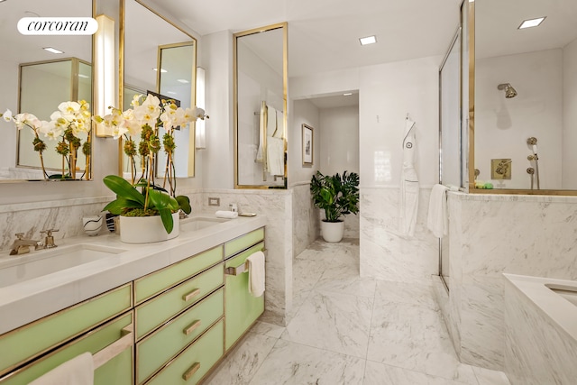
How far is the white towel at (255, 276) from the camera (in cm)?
186.8
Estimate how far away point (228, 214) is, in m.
2.03
